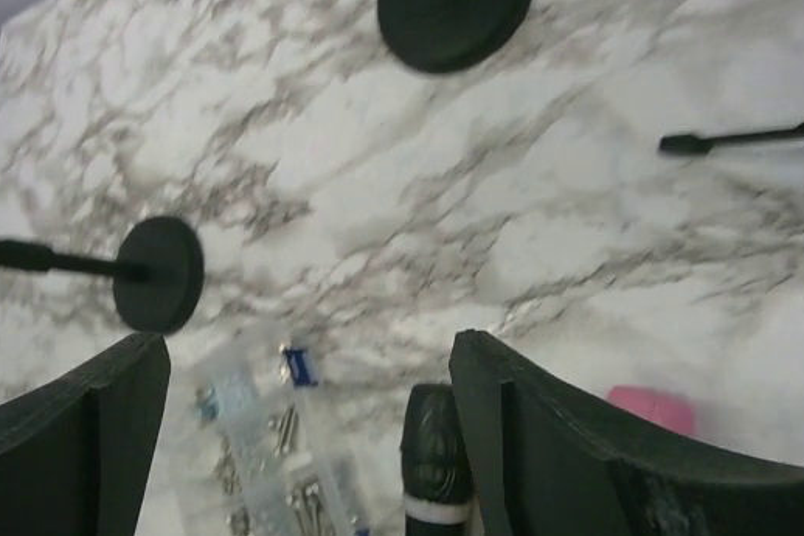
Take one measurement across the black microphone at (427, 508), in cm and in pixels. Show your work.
True size ≈ 3.5 cm
Endpoints: (405, 508), (469, 508)
Size in pixels = 469 − 405 = 64 px
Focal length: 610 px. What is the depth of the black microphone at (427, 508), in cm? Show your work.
Depth = focal length × true size / size in pixels = 610 × 3.5 / 64 = 33.4 cm
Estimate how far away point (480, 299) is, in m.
0.366
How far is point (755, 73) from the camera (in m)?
0.298
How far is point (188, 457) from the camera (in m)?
0.492
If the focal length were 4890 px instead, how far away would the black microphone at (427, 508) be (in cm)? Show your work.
Depth = focal length × true size / size in pixels = 4890 × 3.5 / 64 = 267.4 cm
